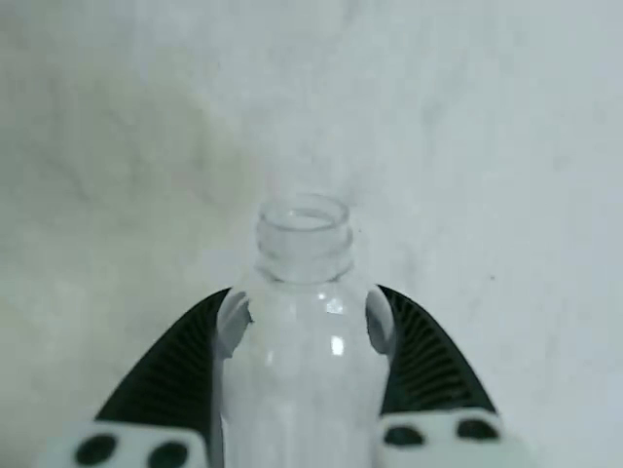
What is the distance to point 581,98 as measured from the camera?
19.0 cm

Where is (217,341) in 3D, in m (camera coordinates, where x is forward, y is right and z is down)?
(0.108, -0.025, 0.026)

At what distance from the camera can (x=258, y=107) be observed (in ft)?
0.571

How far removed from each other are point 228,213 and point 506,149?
121 millimetres

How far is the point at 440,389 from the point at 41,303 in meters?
0.160

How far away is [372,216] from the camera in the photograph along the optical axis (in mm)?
186

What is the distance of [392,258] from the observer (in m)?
0.189

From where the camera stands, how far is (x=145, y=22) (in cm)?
16.6

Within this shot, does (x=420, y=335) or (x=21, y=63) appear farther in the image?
(x=21, y=63)

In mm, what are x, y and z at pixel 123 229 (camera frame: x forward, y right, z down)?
(175, -78, -2)

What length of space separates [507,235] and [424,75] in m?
0.078

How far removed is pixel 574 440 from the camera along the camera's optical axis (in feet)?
0.690

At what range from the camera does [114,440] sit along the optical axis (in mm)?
72

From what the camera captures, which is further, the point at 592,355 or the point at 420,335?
the point at 592,355

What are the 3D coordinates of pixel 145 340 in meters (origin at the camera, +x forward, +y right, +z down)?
(0.181, -0.072, 0.044)

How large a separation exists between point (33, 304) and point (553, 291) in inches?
8.70

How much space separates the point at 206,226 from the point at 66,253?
0.055m

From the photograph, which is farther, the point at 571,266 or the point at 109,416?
the point at 571,266

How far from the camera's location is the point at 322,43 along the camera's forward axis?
174mm

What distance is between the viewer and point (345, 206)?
0.602ft

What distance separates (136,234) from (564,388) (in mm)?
203
